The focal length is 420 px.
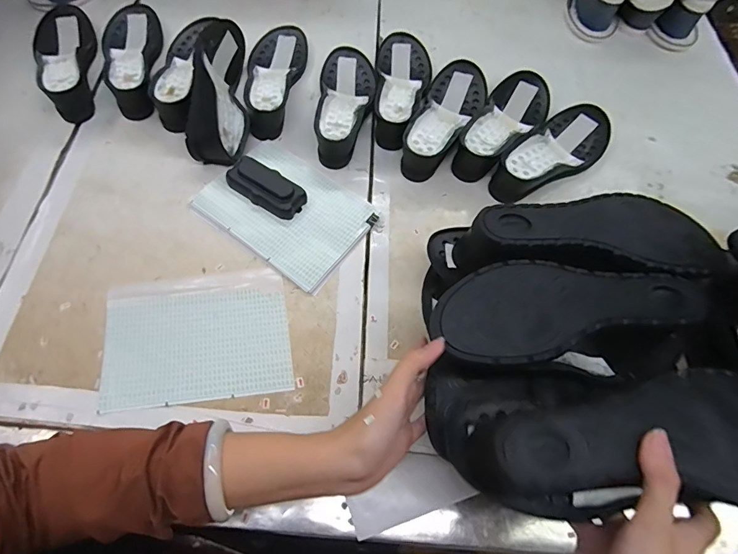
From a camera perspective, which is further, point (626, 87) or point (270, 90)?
point (626, 87)

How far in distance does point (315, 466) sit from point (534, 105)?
0.639 meters

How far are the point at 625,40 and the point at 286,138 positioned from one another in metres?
0.662

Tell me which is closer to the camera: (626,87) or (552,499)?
(552,499)

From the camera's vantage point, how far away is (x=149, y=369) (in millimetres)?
426

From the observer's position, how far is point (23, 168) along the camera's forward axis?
0.526 m

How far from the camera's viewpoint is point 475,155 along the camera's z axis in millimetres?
585

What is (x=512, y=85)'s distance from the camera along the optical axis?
704mm

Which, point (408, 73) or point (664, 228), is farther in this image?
point (408, 73)

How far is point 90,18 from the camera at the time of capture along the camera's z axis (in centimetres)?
64.1

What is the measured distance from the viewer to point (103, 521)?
0.904ft

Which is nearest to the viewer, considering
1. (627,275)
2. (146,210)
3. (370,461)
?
(370,461)

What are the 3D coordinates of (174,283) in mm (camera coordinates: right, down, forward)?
(-237, 8, 478)

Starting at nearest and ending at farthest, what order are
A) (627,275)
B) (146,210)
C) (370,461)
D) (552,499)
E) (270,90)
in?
1. (370,461)
2. (552,499)
3. (627,275)
4. (146,210)
5. (270,90)

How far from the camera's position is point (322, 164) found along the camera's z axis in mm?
601

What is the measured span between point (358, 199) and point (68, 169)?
403 mm

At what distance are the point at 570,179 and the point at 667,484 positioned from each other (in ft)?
1.531

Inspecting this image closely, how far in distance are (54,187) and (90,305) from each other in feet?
0.632

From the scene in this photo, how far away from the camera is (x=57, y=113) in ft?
1.843

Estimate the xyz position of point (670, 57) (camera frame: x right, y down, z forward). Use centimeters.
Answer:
(53.5, -39.6, 82.1)

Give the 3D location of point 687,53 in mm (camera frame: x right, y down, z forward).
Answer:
(570, -405, 831)

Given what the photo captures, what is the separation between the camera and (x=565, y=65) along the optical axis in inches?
29.98

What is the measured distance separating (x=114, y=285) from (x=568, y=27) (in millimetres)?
882
